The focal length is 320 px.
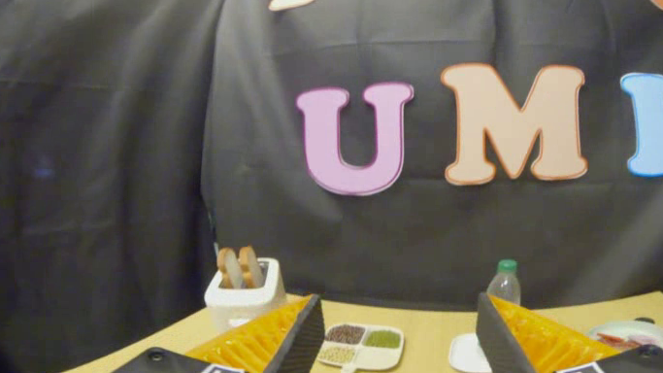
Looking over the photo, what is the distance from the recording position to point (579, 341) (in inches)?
2.78

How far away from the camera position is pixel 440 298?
2.332 feet

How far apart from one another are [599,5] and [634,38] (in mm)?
141

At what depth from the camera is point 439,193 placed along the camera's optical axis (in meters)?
0.689

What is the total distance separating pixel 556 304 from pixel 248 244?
2.807ft

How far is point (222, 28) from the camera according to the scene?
34.65 inches

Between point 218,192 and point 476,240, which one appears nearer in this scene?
point 476,240

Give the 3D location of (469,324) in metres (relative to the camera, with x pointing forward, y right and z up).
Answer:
(0.563, 0.269, -0.340)

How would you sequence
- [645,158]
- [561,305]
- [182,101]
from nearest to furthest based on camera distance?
[645,158], [561,305], [182,101]

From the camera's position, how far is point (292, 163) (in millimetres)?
821

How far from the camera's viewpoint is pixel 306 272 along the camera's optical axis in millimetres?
841

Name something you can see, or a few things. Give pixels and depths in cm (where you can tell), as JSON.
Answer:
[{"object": "bowl", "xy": [635, 336], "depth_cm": 31.6}, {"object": "small white saucer", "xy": [466, 355], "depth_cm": 45.7}, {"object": "clear bottle", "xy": [504, 285]}, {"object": "white divided dish", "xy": [362, 346], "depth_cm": 51.9}, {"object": "white toaster", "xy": [245, 295], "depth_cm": 47.1}]

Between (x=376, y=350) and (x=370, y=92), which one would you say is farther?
(x=370, y=92)

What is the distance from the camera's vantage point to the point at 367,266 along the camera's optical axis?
0.774 meters

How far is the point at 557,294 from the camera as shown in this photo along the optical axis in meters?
0.590

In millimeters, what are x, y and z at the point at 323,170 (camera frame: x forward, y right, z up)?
(790, -20, 45)

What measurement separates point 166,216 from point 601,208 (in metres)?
1.150

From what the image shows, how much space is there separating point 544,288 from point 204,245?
38.47 inches
